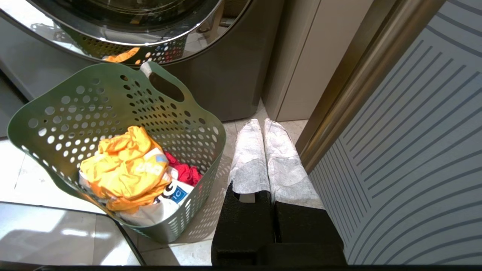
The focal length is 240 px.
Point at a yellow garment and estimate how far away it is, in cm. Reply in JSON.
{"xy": [124, 172], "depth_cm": 63.2}
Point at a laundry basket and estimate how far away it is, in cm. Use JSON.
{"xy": [107, 100], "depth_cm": 64.3}
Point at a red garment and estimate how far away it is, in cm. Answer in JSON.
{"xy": [189, 176], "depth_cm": 66.8}
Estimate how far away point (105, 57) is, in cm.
55.9
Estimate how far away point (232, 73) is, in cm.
70.3
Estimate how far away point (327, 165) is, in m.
0.405
